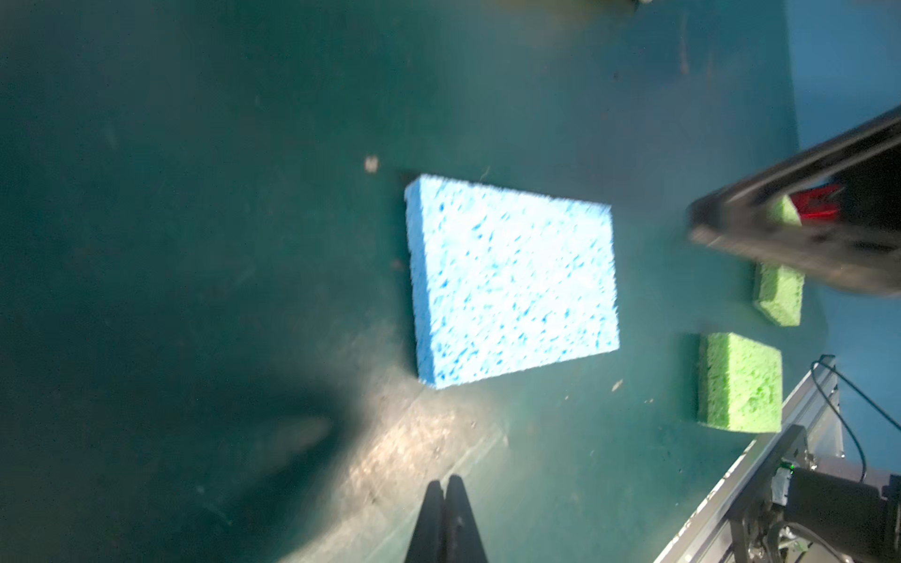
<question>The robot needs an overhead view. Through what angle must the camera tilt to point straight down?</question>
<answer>~32 degrees</answer>
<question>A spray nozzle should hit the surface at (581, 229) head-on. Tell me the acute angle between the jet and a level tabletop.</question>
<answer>~87 degrees</answer>
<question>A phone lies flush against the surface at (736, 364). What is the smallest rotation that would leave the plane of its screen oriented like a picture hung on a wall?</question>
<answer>~87 degrees</answer>
